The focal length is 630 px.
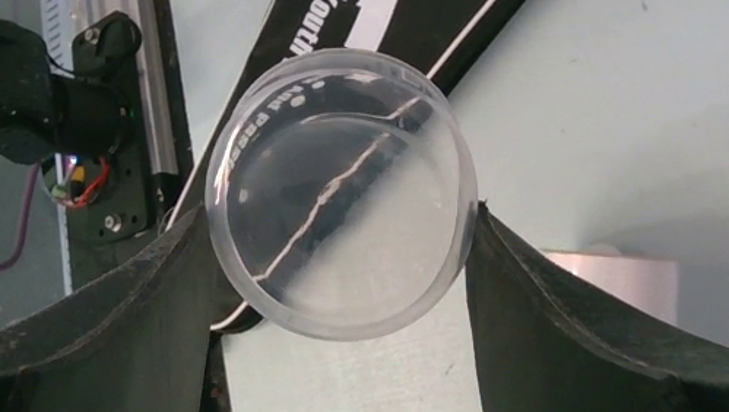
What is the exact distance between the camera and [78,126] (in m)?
0.479

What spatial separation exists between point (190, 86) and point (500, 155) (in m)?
0.262

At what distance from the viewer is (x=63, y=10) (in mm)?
586

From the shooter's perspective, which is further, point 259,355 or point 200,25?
point 200,25

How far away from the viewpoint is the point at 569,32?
35.9 centimetres

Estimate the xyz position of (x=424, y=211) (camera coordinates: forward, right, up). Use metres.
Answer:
(0.142, 0.013, -0.001)

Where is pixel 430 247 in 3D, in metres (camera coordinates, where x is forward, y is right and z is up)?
(0.144, 0.015, -0.009)

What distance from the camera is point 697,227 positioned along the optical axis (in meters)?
0.322

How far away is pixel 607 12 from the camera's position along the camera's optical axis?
0.349 meters

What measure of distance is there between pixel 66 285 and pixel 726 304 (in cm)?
49.6

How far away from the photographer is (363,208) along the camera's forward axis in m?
0.141

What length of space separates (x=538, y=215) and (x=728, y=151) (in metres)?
0.100

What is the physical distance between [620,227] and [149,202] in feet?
1.138

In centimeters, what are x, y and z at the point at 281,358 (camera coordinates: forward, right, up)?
(43.9, -5.7, -10.3)

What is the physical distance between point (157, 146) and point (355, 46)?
0.673 feet

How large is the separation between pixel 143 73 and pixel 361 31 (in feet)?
0.733

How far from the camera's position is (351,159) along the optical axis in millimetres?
139

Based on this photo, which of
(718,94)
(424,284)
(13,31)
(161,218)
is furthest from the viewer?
(161,218)

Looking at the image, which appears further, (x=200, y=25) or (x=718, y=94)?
(x=200, y=25)

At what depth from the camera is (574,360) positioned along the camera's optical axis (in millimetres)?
77

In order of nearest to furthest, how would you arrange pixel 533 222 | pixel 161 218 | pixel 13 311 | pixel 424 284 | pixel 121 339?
pixel 121 339 → pixel 424 284 → pixel 533 222 → pixel 161 218 → pixel 13 311

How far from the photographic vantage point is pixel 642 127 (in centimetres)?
33.7

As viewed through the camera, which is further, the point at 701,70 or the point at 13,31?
the point at 13,31
